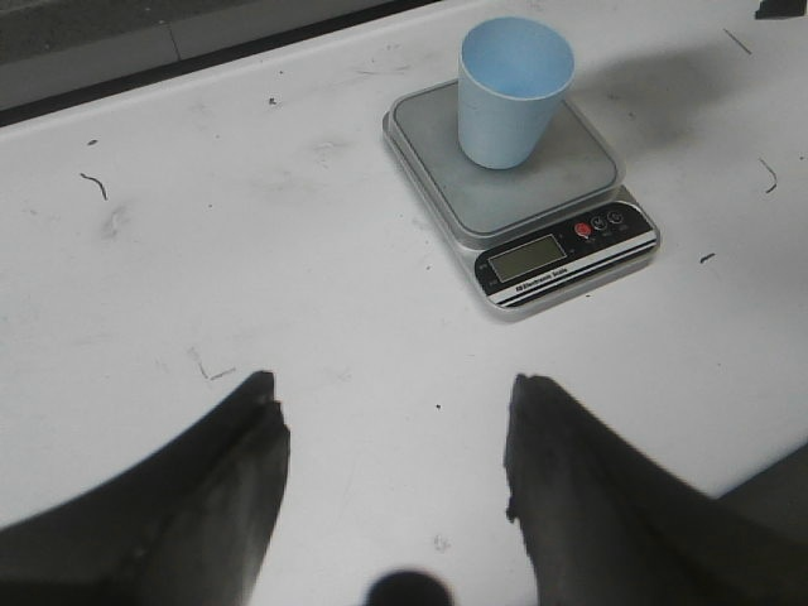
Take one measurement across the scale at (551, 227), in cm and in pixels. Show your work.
Physical span ≈ 14.6 cm
Edge pixels: (442, 230), (599, 135)
Span in pixels = √((599 - 442)² + (230 - 135)²) = 184 px
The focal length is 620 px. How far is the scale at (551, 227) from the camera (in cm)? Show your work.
Depth = focal length × physical span / span in pixels = 620 × 14.6 / 184 = 49.2 cm
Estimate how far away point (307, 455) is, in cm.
38.4
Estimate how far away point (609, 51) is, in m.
0.586
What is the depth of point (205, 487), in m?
0.081
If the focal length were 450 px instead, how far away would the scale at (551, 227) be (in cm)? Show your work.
Depth = focal length × physical span / span in pixels = 450 × 14.6 / 184 = 35.7 cm
